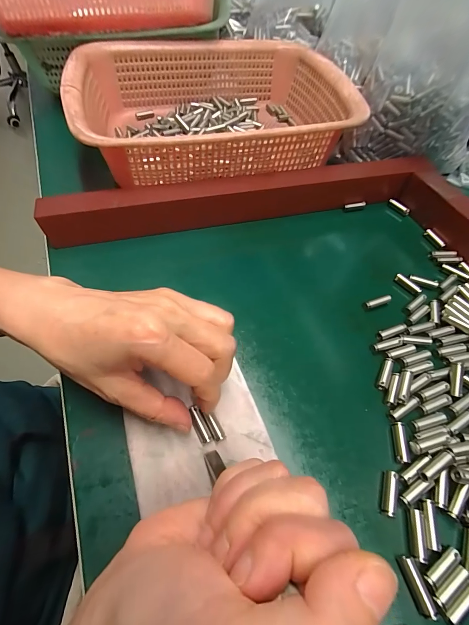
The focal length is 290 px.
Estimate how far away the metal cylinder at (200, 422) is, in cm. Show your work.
Endpoints: (192, 405), (207, 444)
Real span: about 2.7 cm
Apparent span = sqrt((207 - 192)^2 + (444 - 405)^2) = 42 px
Distance = focal length * real span / apparent span = 290 * 2.7 / 42 = 18.6 cm
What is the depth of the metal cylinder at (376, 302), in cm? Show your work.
Endpoints: (365, 307), (391, 297)
Real span: about 2.4 cm
Apparent span = sqrt((391 - 365)^2 + (307 - 297)^2) = 28 px
Distance = focal length * real span / apparent span = 290 * 2.4 / 28 = 24.9 cm
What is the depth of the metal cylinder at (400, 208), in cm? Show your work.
Endpoints: (388, 200), (408, 214)
Real span: about 2.8 cm
Apparent span = sqrt((408 - 388)^2 + (214 - 200)^2) = 24 px
Distance = focal length * real span / apparent span = 290 * 2.8 / 24 = 33.8 cm
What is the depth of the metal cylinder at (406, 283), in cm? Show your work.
Endpoints: (396, 275), (420, 293)
Real span: about 2.8 cm
Apparent span = sqrt((420 - 396)^2 + (293 - 275)^2) = 30 px
Distance = focal length * real span / apparent span = 290 * 2.8 / 30 = 27.1 cm
